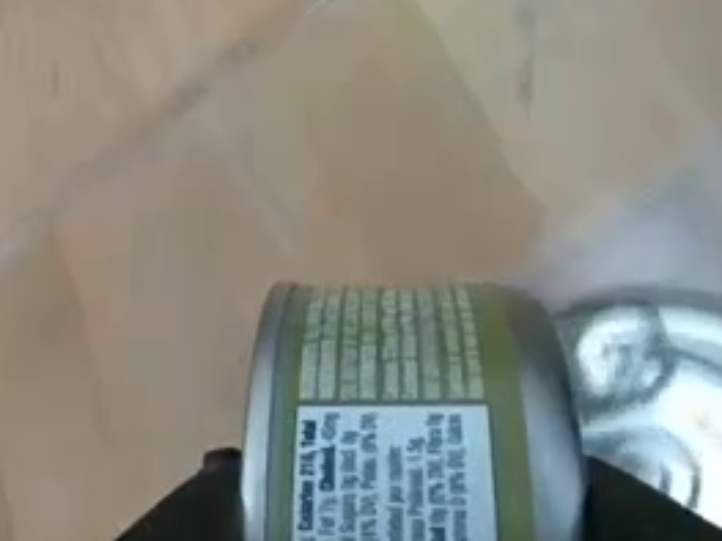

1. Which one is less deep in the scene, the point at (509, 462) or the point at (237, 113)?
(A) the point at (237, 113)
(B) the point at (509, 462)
B
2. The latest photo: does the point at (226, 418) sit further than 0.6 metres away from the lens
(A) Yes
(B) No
B
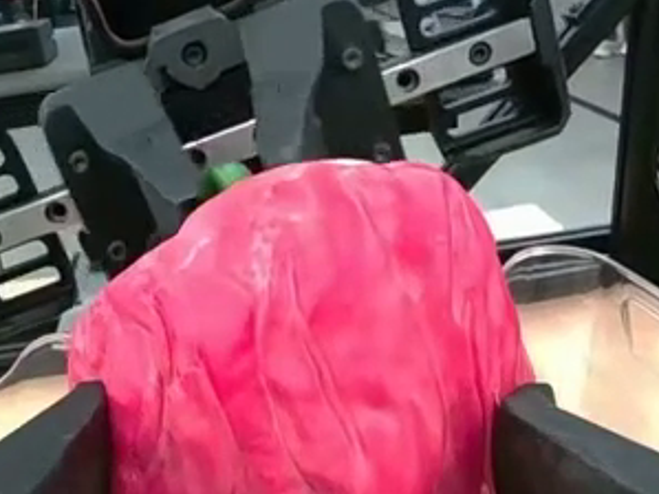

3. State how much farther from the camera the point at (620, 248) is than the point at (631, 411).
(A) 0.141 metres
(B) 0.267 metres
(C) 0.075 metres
A
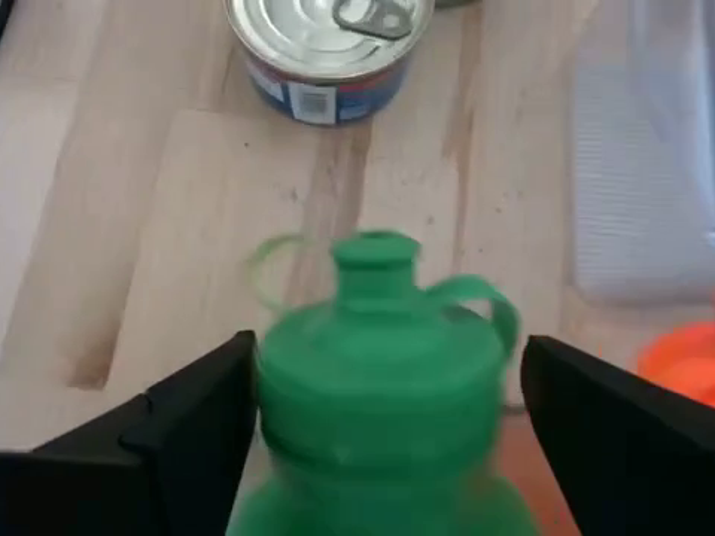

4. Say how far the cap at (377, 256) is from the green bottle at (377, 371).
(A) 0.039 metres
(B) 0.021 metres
B
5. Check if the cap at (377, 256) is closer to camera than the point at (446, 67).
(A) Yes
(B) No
A
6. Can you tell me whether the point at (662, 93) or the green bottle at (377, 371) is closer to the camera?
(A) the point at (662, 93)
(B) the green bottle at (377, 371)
B
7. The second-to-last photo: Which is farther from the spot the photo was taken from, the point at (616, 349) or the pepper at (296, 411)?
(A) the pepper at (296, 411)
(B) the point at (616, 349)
B
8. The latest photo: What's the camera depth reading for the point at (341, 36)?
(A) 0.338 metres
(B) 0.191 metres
B
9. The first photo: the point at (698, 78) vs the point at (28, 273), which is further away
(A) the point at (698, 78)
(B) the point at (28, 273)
B
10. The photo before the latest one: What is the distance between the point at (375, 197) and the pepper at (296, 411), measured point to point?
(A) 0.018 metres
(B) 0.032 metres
B
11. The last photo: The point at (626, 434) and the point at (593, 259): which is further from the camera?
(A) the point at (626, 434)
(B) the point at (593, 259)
B
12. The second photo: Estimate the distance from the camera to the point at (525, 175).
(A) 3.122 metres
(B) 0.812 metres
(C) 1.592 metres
A
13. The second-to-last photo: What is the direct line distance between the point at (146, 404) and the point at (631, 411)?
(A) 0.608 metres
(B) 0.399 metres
B
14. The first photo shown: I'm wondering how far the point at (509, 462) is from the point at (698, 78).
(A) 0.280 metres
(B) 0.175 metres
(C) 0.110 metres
B
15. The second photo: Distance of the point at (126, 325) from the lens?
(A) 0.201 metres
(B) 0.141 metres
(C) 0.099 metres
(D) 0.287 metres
C
